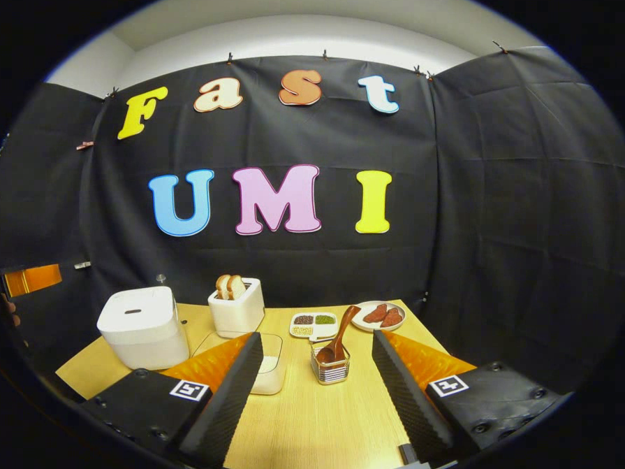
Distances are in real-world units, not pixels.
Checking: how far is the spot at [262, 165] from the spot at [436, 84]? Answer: 115.0 cm
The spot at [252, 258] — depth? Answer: 92.4 cm
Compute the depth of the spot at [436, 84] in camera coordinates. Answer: 85.0 cm
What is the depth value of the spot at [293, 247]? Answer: 93.8 cm
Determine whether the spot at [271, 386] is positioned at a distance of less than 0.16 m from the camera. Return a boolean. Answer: False
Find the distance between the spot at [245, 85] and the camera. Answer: 78.9 cm
